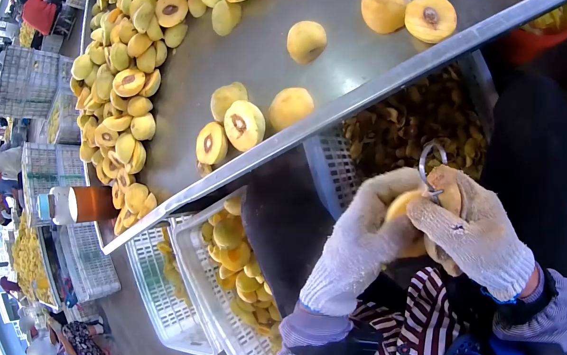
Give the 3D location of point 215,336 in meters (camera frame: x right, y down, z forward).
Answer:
(-0.213, 0.469, 0.760)

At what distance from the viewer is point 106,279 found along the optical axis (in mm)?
1606

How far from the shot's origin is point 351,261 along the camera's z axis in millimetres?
248

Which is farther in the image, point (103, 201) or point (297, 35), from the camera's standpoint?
point (103, 201)

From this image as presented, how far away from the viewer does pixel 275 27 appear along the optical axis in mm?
425

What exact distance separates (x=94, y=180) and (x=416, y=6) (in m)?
0.908

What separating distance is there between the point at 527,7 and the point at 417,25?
0.136 m

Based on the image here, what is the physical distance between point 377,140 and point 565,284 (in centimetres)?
52.1

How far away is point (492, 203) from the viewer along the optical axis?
0.597 feet

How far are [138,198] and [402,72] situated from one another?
22.98 inches

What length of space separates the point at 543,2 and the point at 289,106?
1.151 feet

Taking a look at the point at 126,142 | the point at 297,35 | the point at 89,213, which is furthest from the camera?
the point at 89,213

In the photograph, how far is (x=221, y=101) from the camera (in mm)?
431

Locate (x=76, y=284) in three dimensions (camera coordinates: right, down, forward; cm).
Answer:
(-154.1, 81.3, 163.8)

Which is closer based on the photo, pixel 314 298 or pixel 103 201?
pixel 314 298

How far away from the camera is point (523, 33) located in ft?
1.140

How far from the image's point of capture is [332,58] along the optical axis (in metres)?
0.374

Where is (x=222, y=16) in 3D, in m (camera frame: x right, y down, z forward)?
(-0.118, -0.279, 0.455)

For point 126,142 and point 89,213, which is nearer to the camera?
point 126,142

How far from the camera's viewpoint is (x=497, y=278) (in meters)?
0.176

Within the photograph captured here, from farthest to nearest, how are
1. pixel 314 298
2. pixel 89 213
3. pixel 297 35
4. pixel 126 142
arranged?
pixel 89 213, pixel 126 142, pixel 297 35, pixel 314 298

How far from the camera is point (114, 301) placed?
181.8cm

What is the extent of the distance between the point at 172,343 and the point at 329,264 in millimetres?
935
